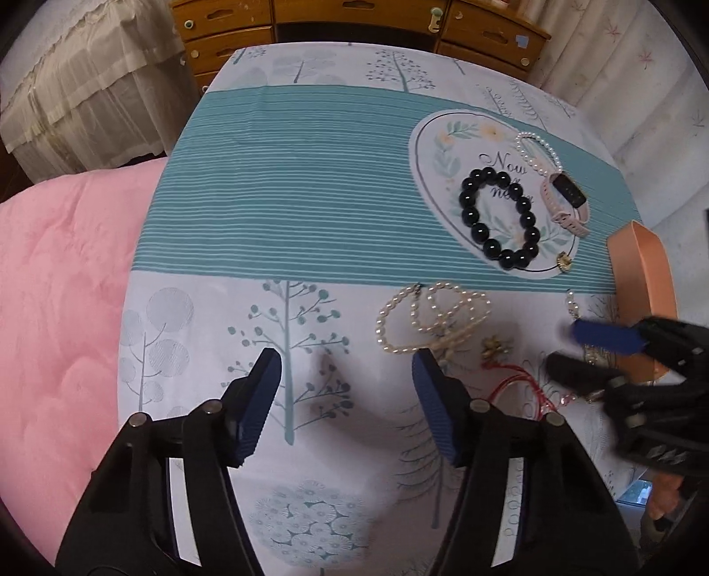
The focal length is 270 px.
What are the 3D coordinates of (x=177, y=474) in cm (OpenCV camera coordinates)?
(-12.3, 14.1, 12.8)

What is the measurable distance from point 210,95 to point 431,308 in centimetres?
33.4

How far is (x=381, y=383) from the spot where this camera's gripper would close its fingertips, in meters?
0.05

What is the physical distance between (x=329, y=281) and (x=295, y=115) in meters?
0.17

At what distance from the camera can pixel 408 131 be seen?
9.02 inches

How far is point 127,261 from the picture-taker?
301 millimetres

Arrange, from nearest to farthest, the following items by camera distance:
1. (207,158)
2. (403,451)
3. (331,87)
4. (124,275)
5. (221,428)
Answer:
1. (221,428)
2. (403,451)
3. (207,158)
4. (331,87)
5. (124,275)

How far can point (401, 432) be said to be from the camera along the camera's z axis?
15.1 cm

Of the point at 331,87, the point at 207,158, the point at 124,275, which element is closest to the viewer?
the point at 207,158

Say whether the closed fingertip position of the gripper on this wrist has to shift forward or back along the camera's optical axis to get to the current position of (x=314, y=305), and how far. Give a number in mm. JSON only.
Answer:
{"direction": "forward", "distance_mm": 43}

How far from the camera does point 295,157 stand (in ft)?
0.69

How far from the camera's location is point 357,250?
0.614 ft

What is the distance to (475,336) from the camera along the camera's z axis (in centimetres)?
17.2

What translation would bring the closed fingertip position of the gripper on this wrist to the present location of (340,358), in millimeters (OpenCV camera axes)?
(-4, 15, 34)

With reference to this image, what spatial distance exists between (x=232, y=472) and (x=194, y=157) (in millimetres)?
264

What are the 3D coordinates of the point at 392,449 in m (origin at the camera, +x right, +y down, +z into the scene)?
(0.028, 0.109, 0.147)

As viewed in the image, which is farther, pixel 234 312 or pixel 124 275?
pixel 124 275

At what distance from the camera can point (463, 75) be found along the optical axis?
282mm

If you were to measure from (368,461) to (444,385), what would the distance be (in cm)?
9.6

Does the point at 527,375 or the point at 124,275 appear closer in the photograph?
the point at 527,375

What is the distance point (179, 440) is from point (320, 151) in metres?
0.22

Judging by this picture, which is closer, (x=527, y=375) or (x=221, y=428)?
(x=221, y=428)

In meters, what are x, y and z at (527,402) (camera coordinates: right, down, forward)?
(0.135, 0.094, 0.157)

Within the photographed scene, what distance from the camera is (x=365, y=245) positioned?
18.9cm

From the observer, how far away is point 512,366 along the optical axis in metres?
0.17

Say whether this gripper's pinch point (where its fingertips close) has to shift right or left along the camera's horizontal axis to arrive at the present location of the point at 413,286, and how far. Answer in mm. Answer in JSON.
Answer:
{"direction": "right", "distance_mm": 44}
